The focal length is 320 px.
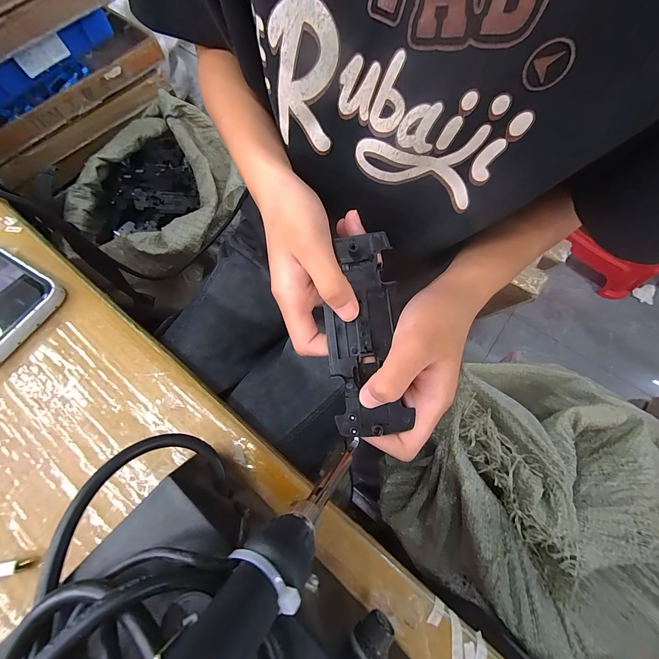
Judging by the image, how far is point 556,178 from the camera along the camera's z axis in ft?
0.601

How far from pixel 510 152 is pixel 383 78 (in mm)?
87

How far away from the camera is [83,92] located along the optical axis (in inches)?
27.25

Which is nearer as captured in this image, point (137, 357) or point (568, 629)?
point (137, 357)

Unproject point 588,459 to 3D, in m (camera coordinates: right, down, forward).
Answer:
(0.331, 0.166, 0.403)

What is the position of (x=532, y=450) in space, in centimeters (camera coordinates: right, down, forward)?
(23.6, 14.1, 36.7)

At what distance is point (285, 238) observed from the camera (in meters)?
0.188

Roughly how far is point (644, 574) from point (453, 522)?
0.260 metres

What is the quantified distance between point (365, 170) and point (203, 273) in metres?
0.526

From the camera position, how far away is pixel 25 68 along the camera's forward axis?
64.7 centimetres

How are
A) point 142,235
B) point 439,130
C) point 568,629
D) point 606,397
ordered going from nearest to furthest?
point 439,130, point 568,629, point 606,397, point 142,235

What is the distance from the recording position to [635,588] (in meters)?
0.379

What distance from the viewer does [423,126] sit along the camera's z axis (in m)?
0.192

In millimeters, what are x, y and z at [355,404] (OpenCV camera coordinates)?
(16, 45, 192)

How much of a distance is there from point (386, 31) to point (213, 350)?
1.050 ft

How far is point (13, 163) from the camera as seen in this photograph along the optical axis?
67.0cm

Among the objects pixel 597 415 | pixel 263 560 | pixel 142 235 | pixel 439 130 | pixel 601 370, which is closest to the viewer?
pixel 263 560

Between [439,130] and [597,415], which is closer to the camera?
[439,130]

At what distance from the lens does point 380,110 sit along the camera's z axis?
0.202 m

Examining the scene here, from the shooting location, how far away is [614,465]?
37.8 centimetres

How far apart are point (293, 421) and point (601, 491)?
0.374m

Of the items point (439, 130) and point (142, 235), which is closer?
point (439, 130)

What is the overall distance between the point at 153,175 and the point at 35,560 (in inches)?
29.16
